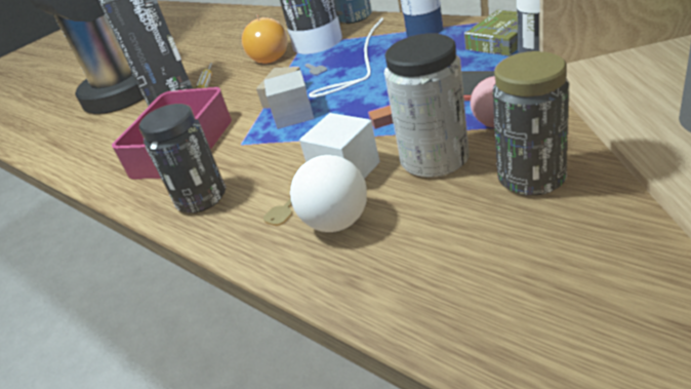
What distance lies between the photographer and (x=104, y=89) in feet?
2.937

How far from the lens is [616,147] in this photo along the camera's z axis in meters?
0.544

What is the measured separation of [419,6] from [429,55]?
14.59 inches

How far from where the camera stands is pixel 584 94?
24.76 inches

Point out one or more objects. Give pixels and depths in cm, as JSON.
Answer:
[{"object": "box", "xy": [494, 34], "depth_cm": 76.6}, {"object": "block", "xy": [342, 142], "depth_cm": 56.7}, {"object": "cube", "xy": [288, 100], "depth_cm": 71.4}]

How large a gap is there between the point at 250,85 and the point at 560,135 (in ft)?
1.723

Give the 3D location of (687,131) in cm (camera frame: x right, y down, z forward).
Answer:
(32.9, -6.1, 54.1)

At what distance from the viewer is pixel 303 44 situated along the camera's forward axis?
35.99 inches

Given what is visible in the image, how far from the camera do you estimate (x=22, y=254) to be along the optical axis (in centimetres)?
219.6

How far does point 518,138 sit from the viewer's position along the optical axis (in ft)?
1.605

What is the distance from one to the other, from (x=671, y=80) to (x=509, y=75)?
0.265 meters

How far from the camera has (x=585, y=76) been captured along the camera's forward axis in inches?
25.98

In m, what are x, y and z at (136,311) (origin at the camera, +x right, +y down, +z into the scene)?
(-0.686, 0.383, 1.797)

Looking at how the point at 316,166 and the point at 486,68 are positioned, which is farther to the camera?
the point at 486,68

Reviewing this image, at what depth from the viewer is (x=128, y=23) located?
2.459ft

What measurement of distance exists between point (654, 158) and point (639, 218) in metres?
0.076
